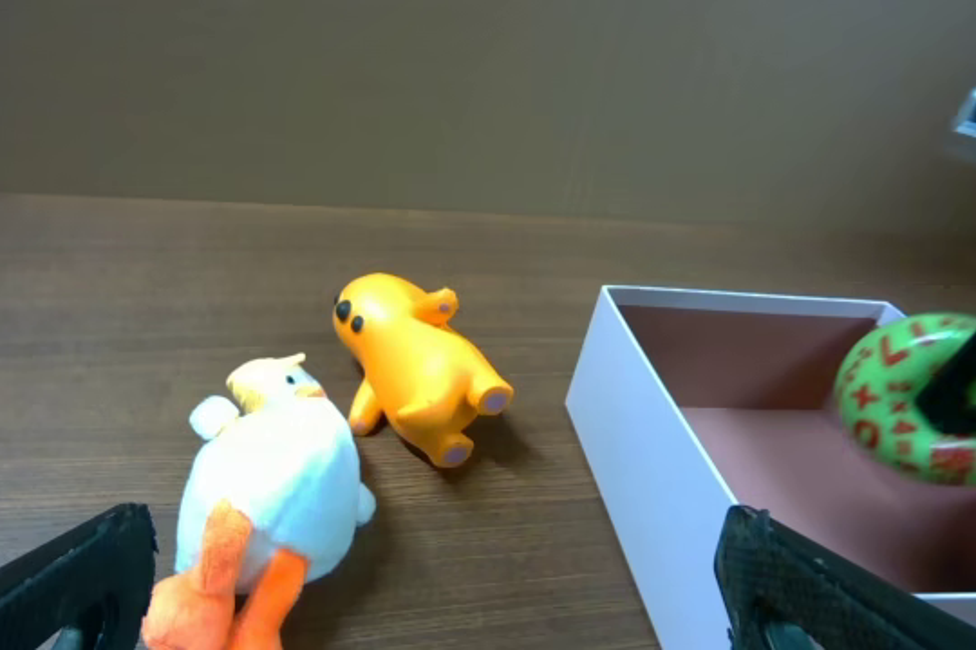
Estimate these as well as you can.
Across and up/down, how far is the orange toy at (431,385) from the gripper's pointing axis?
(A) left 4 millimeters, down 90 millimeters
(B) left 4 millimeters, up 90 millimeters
(A) left 4 millimeters, down 90 millimeters

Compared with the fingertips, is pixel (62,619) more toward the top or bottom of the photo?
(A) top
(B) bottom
(B) bottom

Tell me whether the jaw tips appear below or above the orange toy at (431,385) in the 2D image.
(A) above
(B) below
(B) below

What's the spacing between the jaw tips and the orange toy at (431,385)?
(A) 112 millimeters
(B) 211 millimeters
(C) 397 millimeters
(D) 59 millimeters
(B) 211 millimeters

